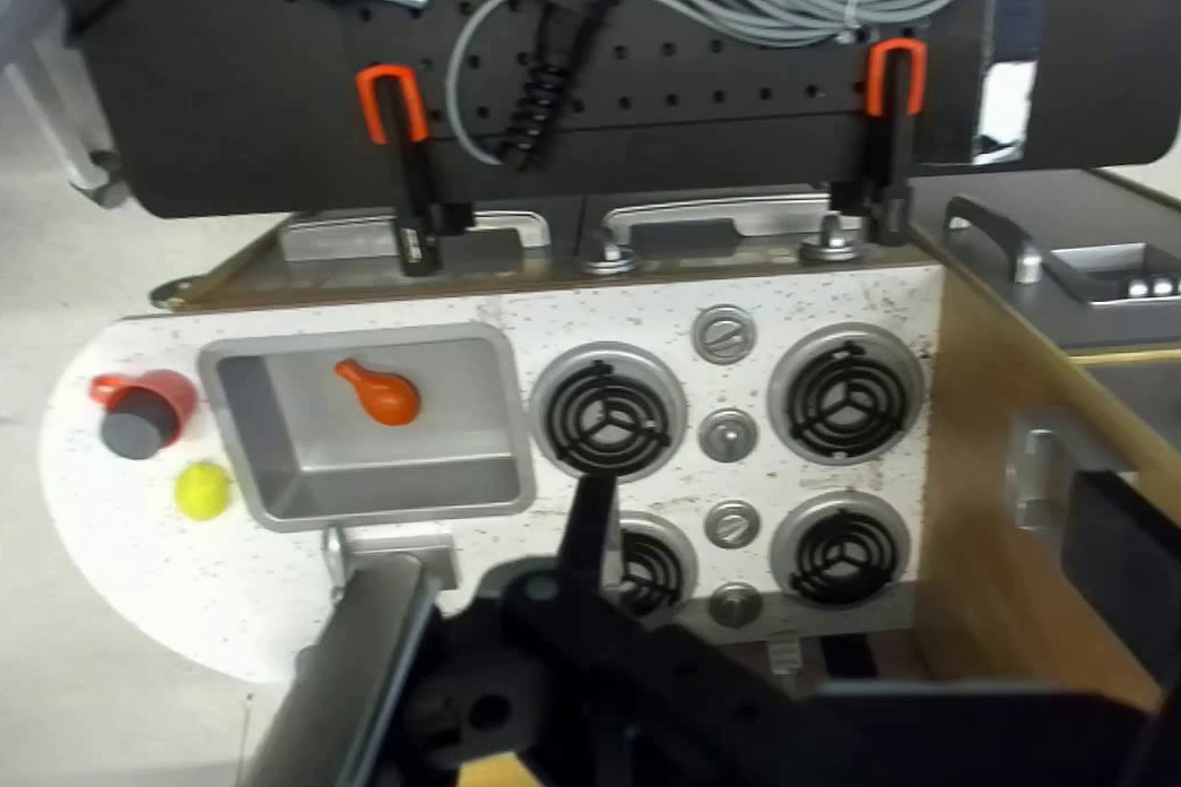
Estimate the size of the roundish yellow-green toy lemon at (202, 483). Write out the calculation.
Physical size: about 4.8 cm
Edge pixels: (202, 463), (202, 520)
Size in the image = 520 - 463 = 57 px
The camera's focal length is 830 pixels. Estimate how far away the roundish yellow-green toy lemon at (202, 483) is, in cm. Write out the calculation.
Distance = focal length * physical size / size in the image = 830 * 4.8 / 57 = 69.9 cm
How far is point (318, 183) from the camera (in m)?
0.468
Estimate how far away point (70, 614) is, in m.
1.475
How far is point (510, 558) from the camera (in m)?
0.763
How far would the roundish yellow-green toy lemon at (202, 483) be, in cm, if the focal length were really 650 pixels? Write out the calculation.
Distance = focal length * physical size / size in the image = 650 * 4.8 / 57 = 54.7 cm
